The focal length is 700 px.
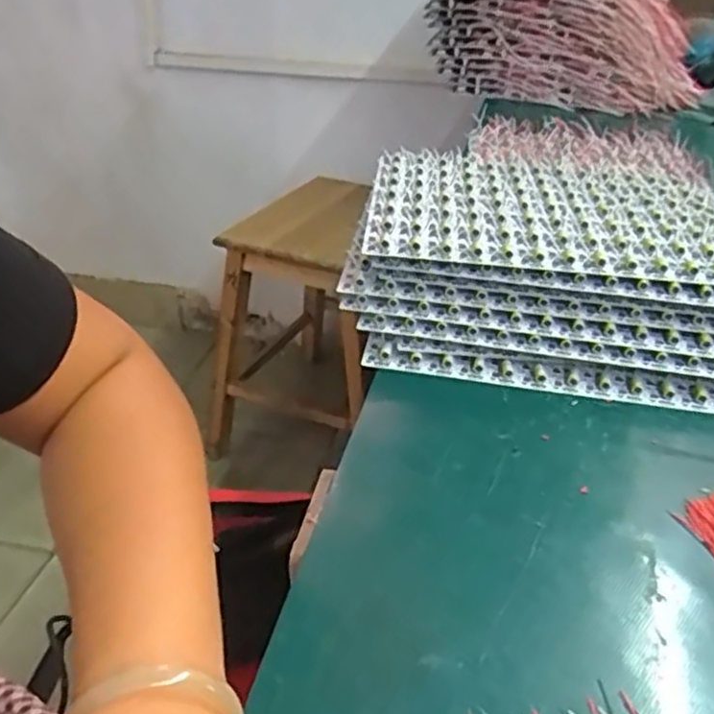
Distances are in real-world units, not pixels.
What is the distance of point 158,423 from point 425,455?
168mm

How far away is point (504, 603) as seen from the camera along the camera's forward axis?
13.47 inches

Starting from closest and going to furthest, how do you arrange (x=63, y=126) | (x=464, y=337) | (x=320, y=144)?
(x=464, y=337)
(x=320, y=144)
(x=63, y=126)

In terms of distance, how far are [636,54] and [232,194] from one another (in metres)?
0.963

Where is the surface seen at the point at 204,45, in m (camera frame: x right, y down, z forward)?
(-0.317, -0.650, 1.531)

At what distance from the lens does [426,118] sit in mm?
1275

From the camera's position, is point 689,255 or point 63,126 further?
point 63,126

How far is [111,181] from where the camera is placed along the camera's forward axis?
1.756 m

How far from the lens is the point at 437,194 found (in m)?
0.618

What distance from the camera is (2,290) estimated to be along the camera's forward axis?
30.4cm

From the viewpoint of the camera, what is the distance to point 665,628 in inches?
13.11

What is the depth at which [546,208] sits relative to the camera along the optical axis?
1.962 feet

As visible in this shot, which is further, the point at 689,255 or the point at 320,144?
the point at 320,144

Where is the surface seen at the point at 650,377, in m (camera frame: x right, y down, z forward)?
(0.212, 0.015, 0.500)

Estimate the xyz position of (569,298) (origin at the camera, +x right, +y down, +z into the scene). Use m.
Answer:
(0.155, -0.042, 0.510)

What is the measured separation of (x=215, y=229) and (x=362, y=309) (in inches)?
51.93

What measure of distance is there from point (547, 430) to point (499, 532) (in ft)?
0.318

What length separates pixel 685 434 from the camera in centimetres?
45.9

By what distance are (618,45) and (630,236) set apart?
66.5cm

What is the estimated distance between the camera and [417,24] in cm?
118.0

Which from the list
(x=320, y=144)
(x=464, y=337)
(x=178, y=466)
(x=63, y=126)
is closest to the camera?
(x=178, y=466)

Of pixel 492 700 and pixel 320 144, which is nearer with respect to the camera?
pixel 492 700

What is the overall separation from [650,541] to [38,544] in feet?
3.754
